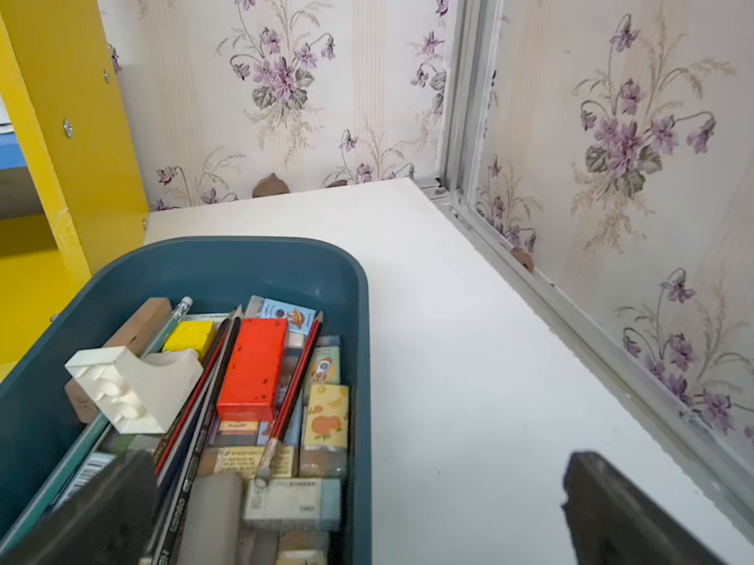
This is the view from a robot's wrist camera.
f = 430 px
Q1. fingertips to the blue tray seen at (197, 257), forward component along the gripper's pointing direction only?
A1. approx. 189 mm

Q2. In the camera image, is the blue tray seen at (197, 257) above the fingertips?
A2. yes

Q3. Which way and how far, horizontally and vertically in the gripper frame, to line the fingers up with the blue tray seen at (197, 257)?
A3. 105 mm left, then 59 mm down

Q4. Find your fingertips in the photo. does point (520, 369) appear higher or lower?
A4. higher

